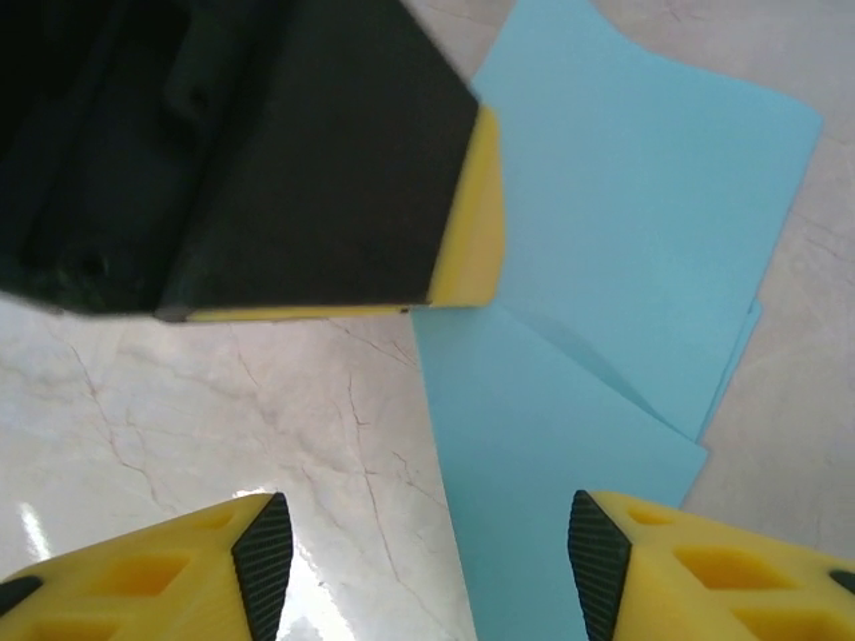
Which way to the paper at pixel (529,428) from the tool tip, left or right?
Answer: Right.
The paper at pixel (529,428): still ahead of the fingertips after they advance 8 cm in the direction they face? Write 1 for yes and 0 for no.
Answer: 0
